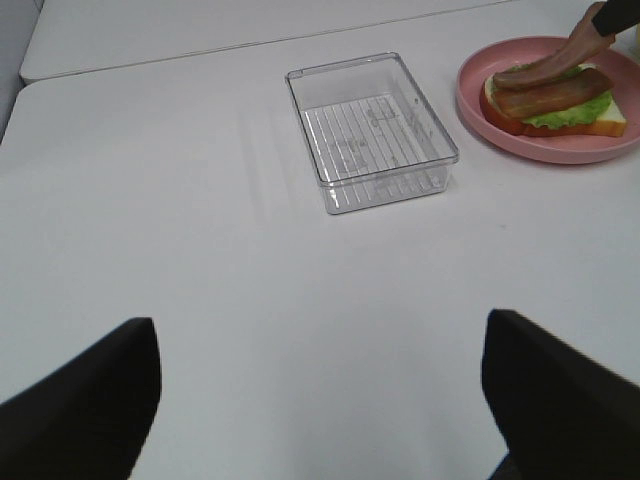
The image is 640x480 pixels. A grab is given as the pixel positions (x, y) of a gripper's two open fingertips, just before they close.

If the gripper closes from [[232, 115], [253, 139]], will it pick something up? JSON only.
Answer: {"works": false, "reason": "misses"}

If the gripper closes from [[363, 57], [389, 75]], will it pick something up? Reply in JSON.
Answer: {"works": false, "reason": "finger_hits_object"}

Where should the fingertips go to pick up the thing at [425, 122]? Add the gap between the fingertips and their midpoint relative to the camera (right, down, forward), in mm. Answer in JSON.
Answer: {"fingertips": [[393, 115], [446, 125]], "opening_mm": 58, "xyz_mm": [109, -105, 530]}

